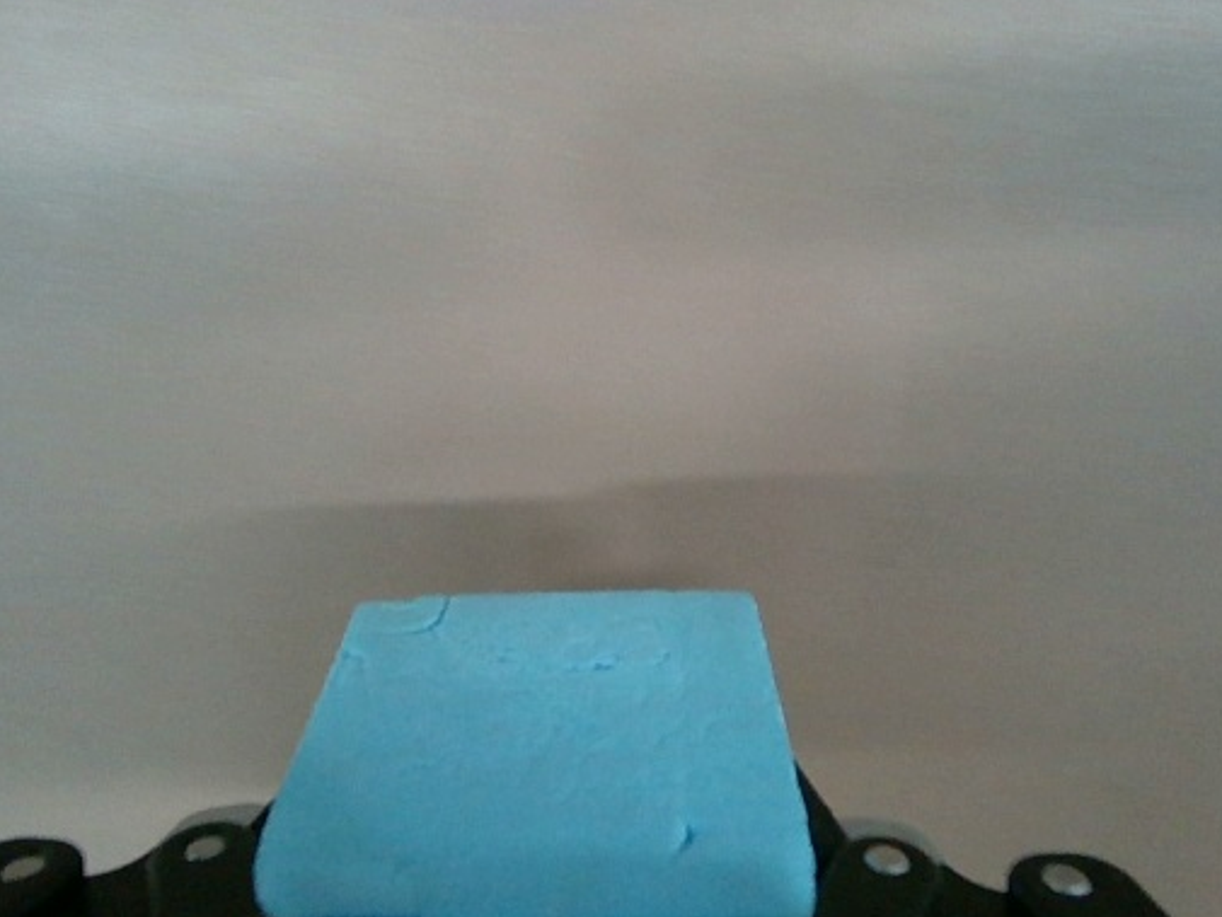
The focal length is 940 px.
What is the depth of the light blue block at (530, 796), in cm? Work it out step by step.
True span ≈ 6.4 cm
Opposite edges: (279, 796), (799, 796)
Span in the image = 799 − 279 = 520 px
Distance = focal length × true span ÷ span in the image = 940 × 6.4 ÷ 520 = 11.6 cm
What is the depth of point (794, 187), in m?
0.185
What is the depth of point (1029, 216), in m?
0.186
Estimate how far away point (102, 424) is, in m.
0.203
